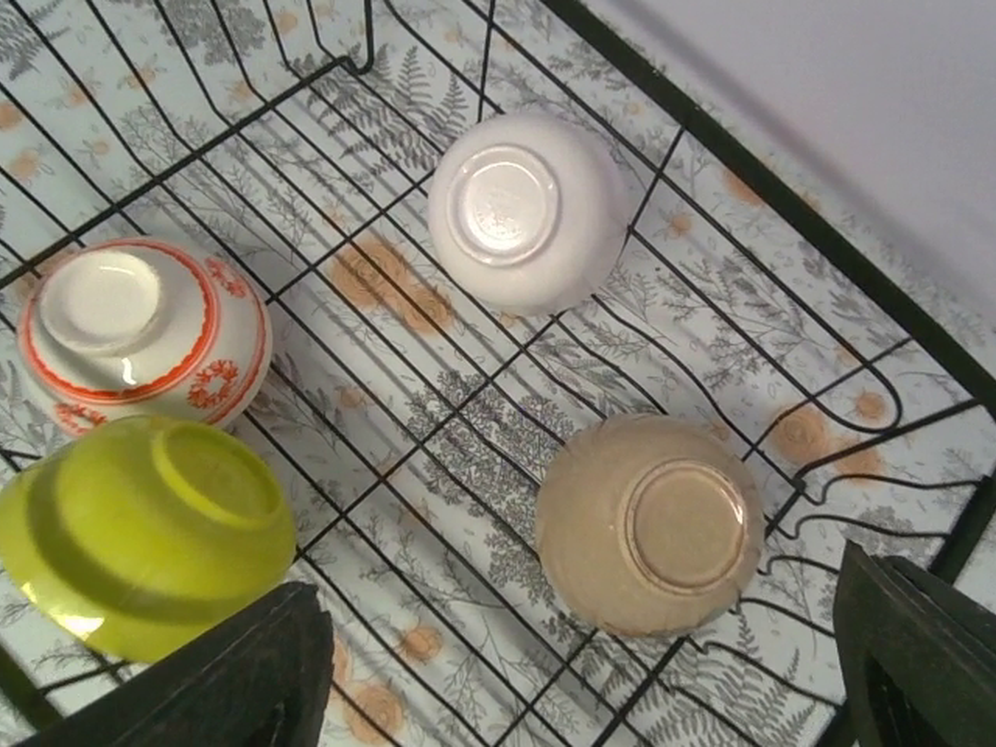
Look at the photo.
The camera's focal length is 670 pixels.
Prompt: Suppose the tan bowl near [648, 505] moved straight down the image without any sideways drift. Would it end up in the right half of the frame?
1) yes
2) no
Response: 1

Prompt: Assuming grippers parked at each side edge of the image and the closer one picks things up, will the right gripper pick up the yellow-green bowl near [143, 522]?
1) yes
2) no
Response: 2

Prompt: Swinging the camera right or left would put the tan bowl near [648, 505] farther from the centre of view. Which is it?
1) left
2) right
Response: 1

